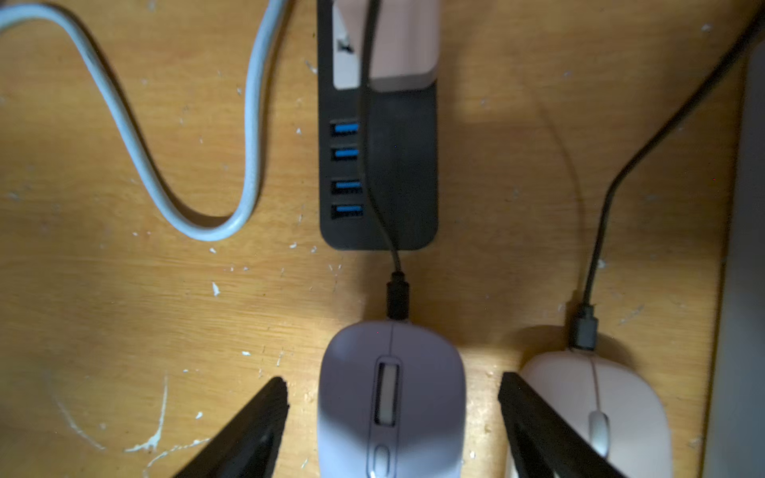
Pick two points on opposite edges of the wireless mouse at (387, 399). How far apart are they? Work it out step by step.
True size ≈ 5.4 cm
Endpoints: (318, 399), (465, 399)
Size in pixels = 465 - 318 = 147 px
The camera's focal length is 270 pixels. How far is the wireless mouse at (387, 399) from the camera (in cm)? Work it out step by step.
Depth = focal length × true size / size in pixels = 270 × 5.4 / 147 = 9.9 cm
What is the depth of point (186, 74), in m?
0.155
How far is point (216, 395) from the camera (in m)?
0.155
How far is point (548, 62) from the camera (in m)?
0.122
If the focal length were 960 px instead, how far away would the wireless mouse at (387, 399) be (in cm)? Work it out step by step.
Depth = focal length × true size / size in pixels = 960 × 5.4 / 147 = 35.3 cm
